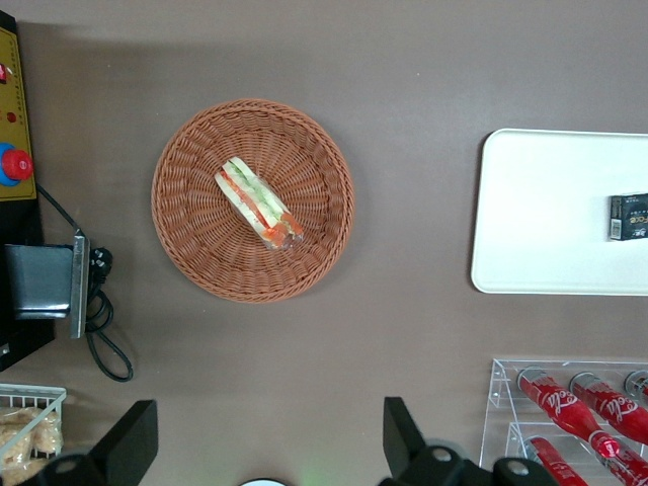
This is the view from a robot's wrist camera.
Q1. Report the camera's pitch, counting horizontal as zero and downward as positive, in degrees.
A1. 80

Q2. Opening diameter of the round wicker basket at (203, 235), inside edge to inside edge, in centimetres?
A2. 27.2

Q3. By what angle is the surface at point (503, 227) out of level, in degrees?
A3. 1

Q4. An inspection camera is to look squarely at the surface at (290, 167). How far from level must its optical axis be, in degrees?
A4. 89

